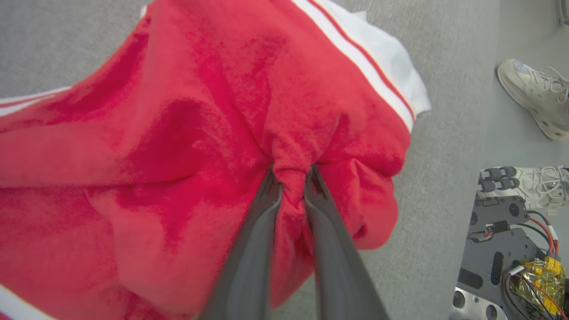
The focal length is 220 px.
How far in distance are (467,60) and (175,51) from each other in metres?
0.25

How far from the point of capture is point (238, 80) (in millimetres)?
116

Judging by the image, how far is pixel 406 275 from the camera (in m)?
0.14

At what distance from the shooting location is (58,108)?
0.11 meters

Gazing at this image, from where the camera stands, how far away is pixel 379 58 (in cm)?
13.8

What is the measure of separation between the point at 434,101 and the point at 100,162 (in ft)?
0.77

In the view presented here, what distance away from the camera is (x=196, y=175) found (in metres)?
0.12

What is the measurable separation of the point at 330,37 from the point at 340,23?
1.7 centimetres

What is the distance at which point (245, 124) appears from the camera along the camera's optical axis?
0.386 feet

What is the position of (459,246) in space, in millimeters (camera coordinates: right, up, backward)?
(132, -71, -156)

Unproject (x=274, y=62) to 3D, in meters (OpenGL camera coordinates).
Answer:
(-0.004, 0.047, -0.112)

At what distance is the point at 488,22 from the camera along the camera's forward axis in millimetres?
220

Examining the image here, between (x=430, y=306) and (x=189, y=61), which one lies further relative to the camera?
(x=430, y=306)

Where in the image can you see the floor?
[524,26]

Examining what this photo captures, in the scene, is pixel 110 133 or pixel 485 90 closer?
pixel 110 133

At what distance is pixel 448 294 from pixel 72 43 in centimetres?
29.1

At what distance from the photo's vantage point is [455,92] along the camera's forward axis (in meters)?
0.19

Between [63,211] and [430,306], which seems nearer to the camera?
[63,211]
